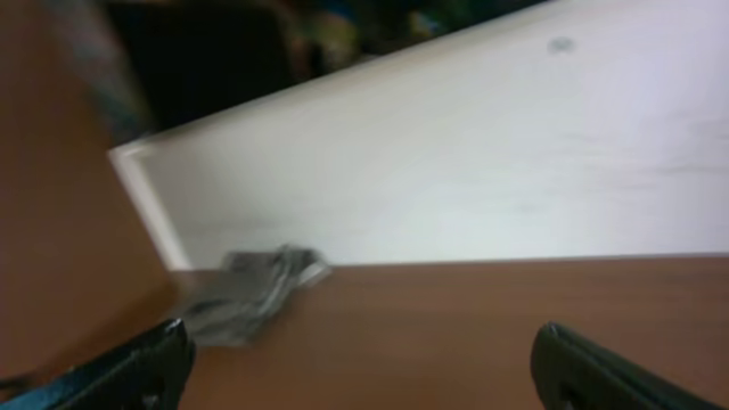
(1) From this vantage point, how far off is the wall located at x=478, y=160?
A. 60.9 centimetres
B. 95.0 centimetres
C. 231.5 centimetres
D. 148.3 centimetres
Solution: A
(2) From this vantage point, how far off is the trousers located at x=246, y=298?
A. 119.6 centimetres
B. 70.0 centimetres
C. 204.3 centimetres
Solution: B
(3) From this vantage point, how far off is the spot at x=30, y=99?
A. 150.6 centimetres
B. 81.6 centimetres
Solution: B
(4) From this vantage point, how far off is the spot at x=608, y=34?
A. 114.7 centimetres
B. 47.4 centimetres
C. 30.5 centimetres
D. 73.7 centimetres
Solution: B
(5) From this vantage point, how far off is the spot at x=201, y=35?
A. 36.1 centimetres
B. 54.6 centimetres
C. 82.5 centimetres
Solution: C
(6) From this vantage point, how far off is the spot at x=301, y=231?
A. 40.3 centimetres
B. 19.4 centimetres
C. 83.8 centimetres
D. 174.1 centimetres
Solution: C
